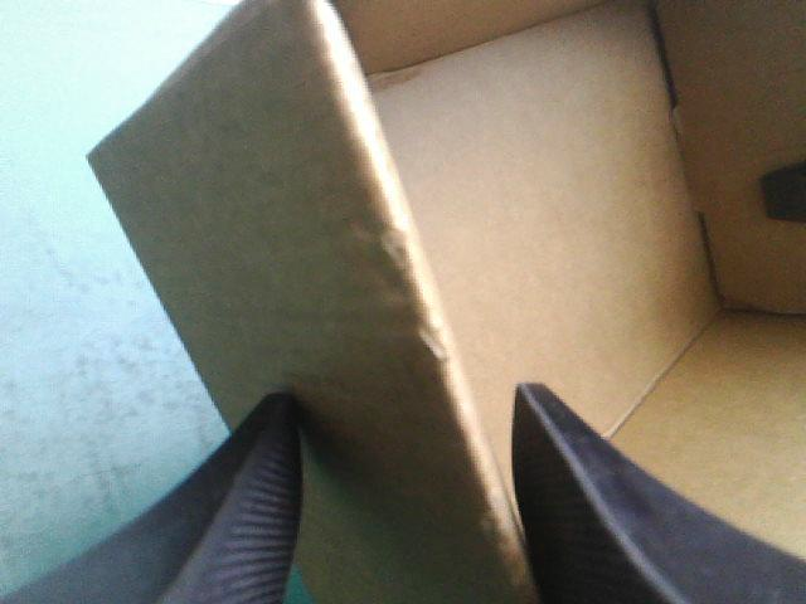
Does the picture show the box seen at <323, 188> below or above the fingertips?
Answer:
Above.
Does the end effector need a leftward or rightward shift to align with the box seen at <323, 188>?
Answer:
Left.
